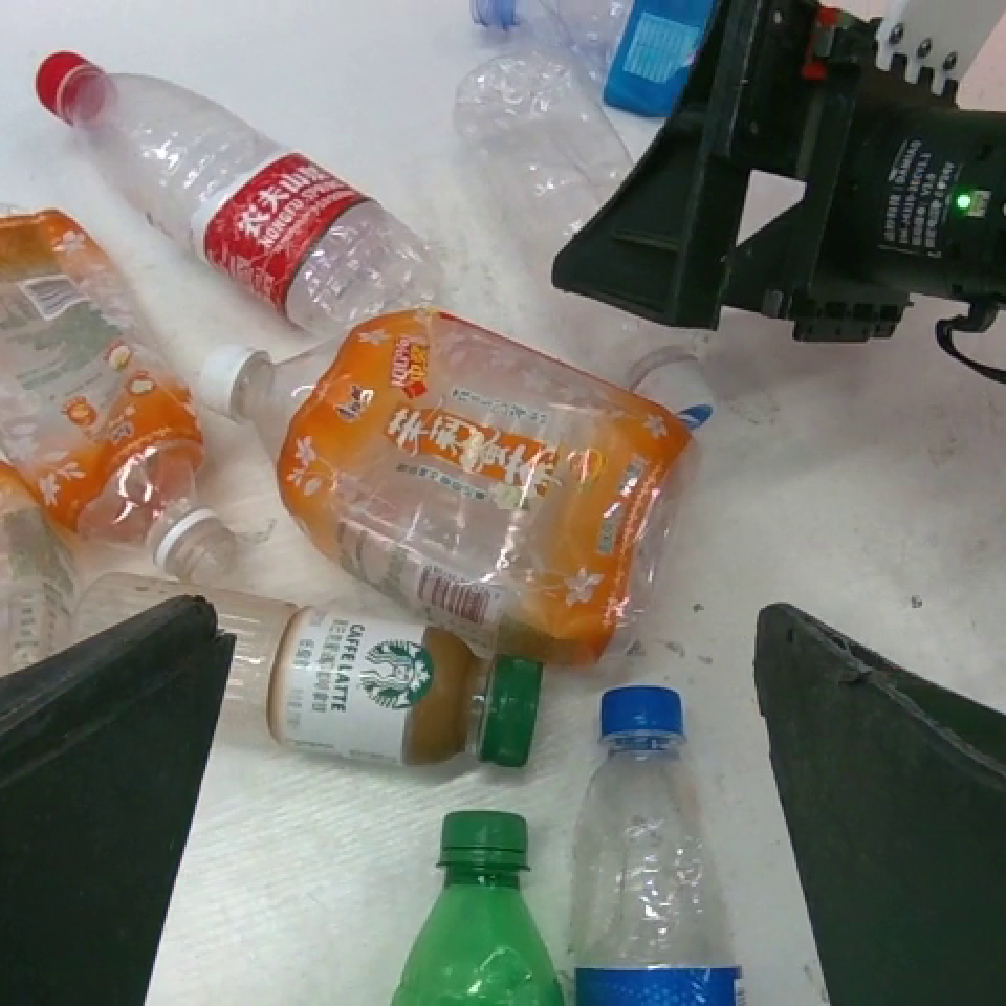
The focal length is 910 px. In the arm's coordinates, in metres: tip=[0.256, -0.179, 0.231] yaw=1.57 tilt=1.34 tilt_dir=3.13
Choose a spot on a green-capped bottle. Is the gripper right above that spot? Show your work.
Green-capped bottle: pixel (478, 958)
Going straight down, the gripper lands at: (478, 811)
Gap right in the image ≈ 0.001 m
Gap up in the image ≈ -0.051 m
Image right, in the arm's axes = (cos(yaw), sin(yaw)) = (cos(1.57), sin(1.57)) = (0.001, 1.000)
Image up, in the arm's axes = (-sin(yaw), cos(yaw)) = (-1.000, 0.001)
Move = gap right * image right + gap up * image up = 0.001 * (0.001, 1.000) + (-0.051) * (-1.000, 0.001) = (0.051, 0.001) m
Goal = tip + move = (0.256, -0.179) + (0.051, 0.001) = (0.307, -0.178) m
Length of the move = sqrt(0.051^2 + 0.001^2) = 0.051 m
Lined up (within 0.02 m)? 0.051 >= 0.02, so no
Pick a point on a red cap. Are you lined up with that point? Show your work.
Red cap: pixel (66, 68)
Going straight down, the gripper lands at: (478, 811)
Gap right in the image ≈ -0.212 m
Gap up in the image ≈ 0.337 m
Image right, in the arm's axes = (cos(yaw), sin(yaw)) = (cos(1.57), sin(1.57)) = (0.001, 1.000)
Image up, in the arm's axes = (-sin(yaw), cos(yaw)) = (-1.000, 0.001)
Move = gap right * image right + gap up * image up = -0.212 * (0.001, 1.000) + 0.337 * (-1.000, 0.001) = (-0.337, -0.212) m
Goal = tip + move = (0.256, -0.179) + (-0.337, -0.212) = (-0.081, -0.391) m
Length of the move = sqrt((-0.337)^2 + (-0.212)^2) = 0.398 m
Lined up (within 0.02 m)? 0.398 >= 0.02, so no
